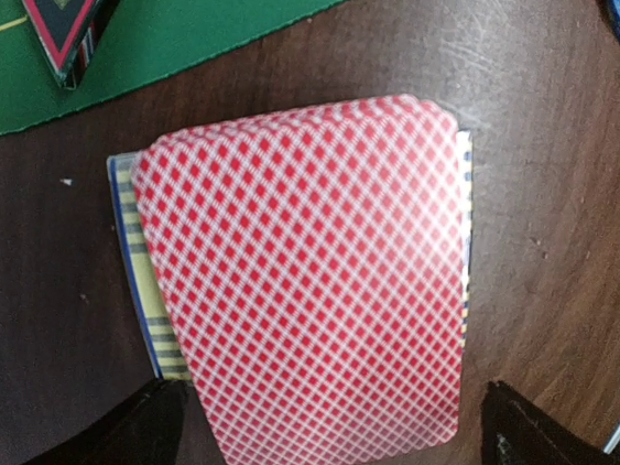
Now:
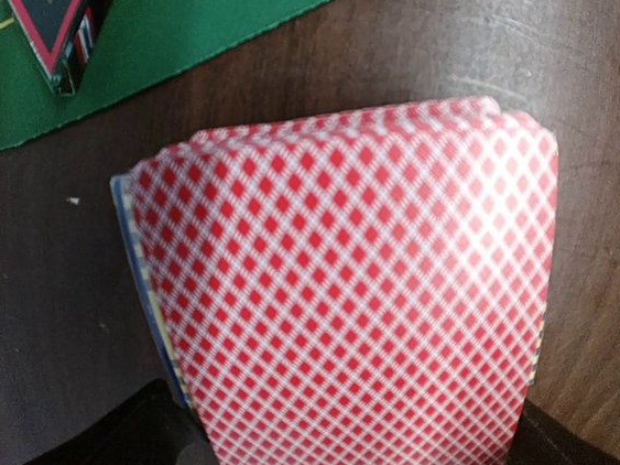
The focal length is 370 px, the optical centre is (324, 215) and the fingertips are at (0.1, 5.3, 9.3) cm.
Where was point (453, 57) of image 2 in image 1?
[392, 72]
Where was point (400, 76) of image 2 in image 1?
[346, 86]
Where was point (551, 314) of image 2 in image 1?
[482, 296]
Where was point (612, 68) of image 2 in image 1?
[537, 82]
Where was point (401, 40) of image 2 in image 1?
[349, 56]
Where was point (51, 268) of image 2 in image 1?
[39, 243]
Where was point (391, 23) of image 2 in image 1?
[341, 43]
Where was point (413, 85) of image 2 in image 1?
[357, 93]
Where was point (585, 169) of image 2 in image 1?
[510, 168]
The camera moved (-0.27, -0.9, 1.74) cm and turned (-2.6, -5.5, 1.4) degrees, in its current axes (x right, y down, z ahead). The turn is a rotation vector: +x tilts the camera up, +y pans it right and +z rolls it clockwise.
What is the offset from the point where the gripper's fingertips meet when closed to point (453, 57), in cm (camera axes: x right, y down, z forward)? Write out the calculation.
Match in image 1: (392, 72)
Lens distortion: too large to triangulate
Estimated depth: about 7.8 cm
Right of the camera: about 3.0 cm
Down from the camera: about -3.7 cm
Offset = (right, down, depth) - fingertips = (3.0, -3.7, 7.8) - (0.1, 5.3, 9.3) = (2.9, -9.0, -1.5) cm
Would closing now pinch that exact spot? no
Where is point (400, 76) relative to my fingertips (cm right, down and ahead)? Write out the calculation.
Match in image 1: (346, 86)
Lens distortion: too large to triangulate
Estimated depth: about 8.0 cm
Right of the camera: about 1.7 cm
Down from the camera: about -3.2 cm
Offset = (right, down, depth) - fingertips = (1.7, -3.2, 8.0) - (0.1, 5.3, 9.3) = (1.6, -8.5, -1.3) cm
Would closing now pinch that exact spot? no
